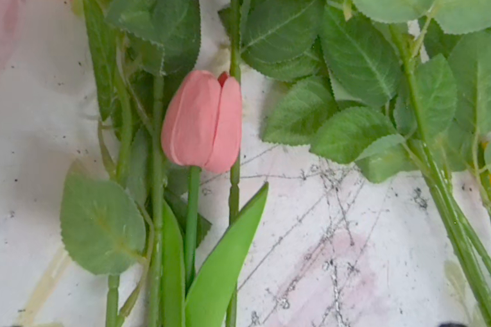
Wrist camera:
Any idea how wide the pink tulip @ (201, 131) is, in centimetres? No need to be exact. 4 centimetres.
